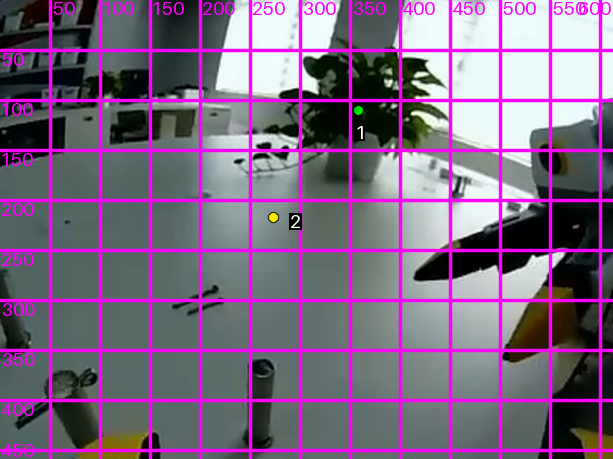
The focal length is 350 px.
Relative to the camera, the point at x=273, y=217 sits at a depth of 21 inches.
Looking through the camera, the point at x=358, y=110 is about 31 inches away.
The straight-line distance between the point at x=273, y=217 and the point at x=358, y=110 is 15 inches.
